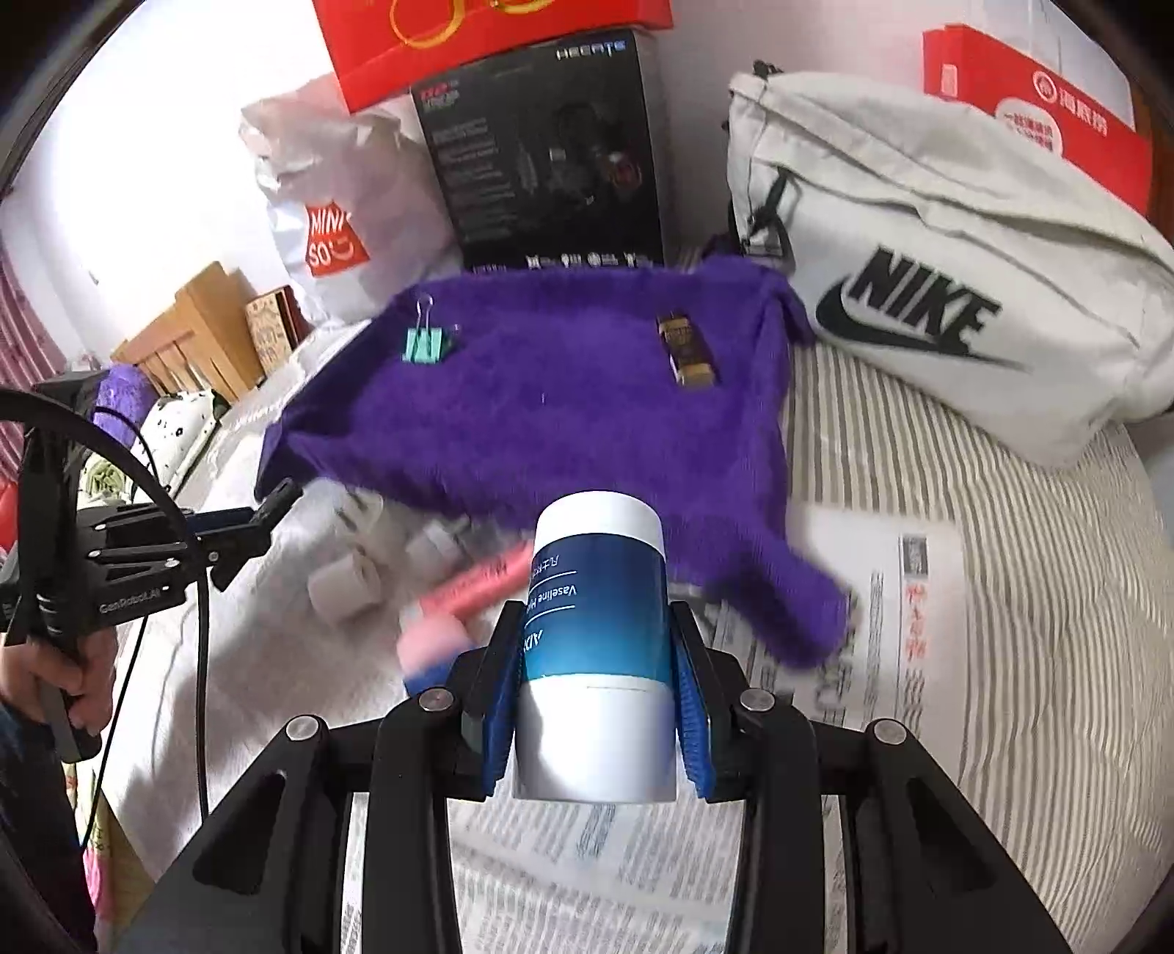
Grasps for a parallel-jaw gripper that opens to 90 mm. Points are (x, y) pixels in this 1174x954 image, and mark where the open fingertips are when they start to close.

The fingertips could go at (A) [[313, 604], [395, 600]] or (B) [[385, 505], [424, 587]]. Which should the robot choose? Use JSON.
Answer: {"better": "A", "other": "slips"}

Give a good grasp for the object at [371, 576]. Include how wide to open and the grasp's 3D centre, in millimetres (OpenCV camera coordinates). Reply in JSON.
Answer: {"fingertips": [[334, 553], [401, 550]], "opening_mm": 48, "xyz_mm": [-125, 29, 220]}

